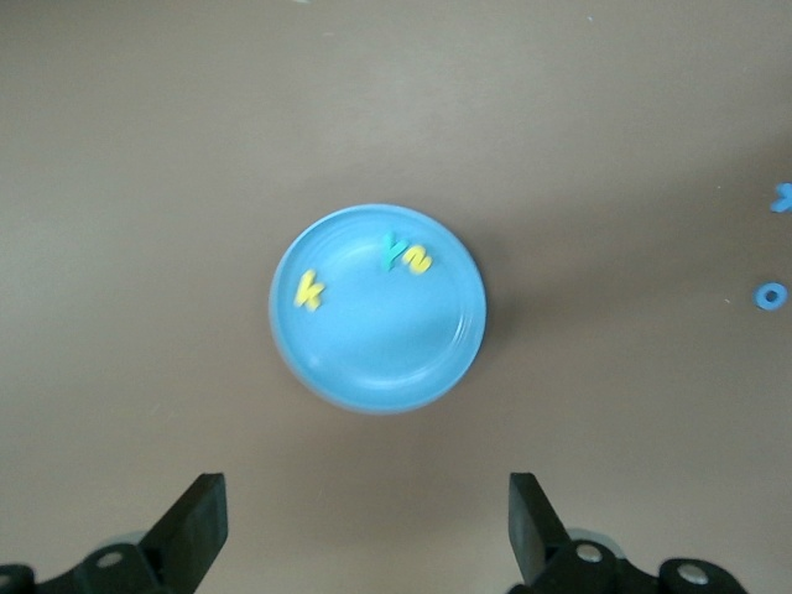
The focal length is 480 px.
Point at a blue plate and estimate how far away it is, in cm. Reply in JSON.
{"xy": [378, 302], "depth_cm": 45.5}
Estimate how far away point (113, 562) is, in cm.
10.2
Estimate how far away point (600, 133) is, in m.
0.410
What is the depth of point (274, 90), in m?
0.420
